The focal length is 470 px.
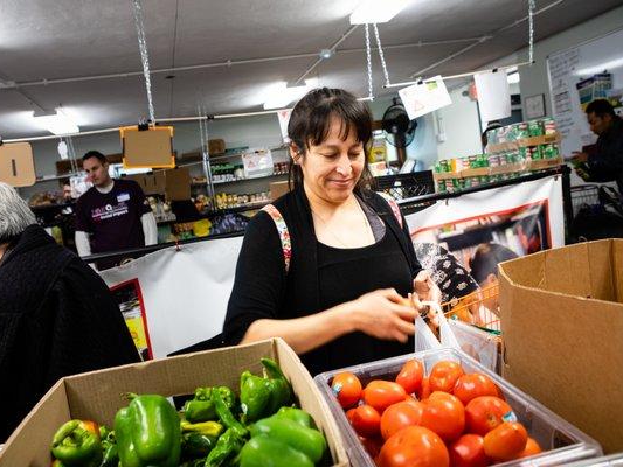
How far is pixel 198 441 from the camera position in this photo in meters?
0.79

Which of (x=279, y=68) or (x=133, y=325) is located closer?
(x=133, y=325)

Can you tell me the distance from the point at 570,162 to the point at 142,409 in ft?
26.2

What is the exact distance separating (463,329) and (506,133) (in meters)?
4.18

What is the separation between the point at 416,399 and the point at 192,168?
35.0 feet

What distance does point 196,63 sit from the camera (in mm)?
6052

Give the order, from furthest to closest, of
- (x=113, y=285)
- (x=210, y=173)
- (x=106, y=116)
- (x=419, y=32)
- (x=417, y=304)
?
(x=210, y=173), (x=106, y=116), (x=419, y=32), (x=113, y=285), (x=417, y=304)

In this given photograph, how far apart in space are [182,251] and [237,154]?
27.8 feet

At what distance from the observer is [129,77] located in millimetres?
6227

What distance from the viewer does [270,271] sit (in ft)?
4.25

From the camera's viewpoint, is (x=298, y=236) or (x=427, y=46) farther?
(x=427, y=46)

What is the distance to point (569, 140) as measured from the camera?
24.7ft

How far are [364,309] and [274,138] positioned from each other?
36.2ft

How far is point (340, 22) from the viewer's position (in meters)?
5.27

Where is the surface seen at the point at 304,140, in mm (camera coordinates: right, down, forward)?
(-21, -273, 1384)

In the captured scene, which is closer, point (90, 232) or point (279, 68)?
point (90, 232)

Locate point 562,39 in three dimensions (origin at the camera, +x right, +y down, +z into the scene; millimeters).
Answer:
(3894, -3018, 7385)

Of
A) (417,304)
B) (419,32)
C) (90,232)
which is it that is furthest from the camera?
(419,32)

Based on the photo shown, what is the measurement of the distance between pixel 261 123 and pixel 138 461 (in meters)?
11.4

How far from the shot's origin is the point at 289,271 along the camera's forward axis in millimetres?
1349

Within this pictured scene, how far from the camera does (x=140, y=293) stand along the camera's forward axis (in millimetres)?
2295

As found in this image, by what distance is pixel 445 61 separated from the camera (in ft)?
27.4

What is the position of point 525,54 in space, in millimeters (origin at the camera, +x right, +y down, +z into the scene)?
(3717, -3120, 8269)
